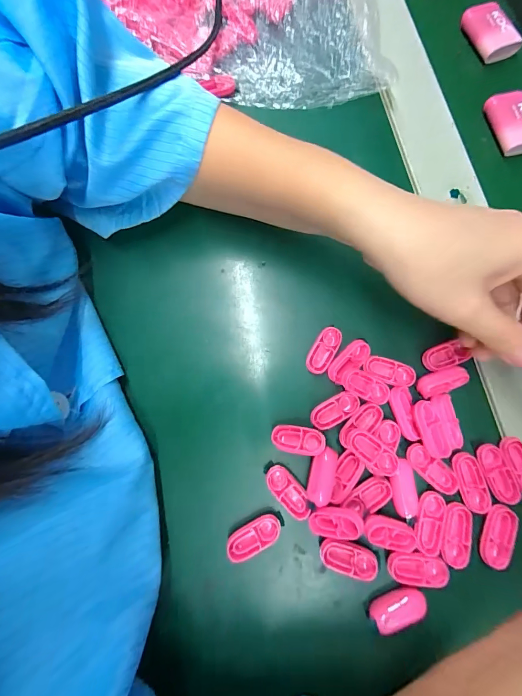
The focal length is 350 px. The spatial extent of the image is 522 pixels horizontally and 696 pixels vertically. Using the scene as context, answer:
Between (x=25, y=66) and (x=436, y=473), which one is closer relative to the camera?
(x=25, y=66)

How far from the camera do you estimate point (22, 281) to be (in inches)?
8.03

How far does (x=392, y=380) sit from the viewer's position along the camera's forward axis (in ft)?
0.77

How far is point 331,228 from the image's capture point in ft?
0.58

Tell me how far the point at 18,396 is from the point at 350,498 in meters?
0.20

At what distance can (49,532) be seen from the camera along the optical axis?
189 millimetres

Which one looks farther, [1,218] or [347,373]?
[347,373]

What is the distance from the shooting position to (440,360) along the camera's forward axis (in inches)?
9.27

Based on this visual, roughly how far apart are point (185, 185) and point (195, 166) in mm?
18

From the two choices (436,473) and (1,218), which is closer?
(1,218)

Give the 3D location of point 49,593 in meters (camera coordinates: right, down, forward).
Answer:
(-0.097, 0.110, 0.184)

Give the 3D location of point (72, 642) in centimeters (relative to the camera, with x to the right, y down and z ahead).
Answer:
(-8.3, 12.8, 18.0)

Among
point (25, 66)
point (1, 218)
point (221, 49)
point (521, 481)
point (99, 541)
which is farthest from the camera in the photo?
point (221, 49)

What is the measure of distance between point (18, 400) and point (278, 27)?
32.5 cm

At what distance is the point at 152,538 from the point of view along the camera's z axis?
0.749 feet

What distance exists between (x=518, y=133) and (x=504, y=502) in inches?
10.66

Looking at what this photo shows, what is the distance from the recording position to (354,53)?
0.765ft

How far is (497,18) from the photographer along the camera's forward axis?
0.25 meters

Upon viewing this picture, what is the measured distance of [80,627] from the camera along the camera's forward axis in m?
0.18

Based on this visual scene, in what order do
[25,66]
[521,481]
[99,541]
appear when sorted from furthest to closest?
1. [521,481]
2. [99,541]
3. [25,66]

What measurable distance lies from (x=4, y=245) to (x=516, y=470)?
328 millimetres

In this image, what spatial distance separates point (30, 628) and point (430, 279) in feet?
0.78

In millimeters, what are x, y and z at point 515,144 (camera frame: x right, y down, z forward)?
(203, -162, 246)
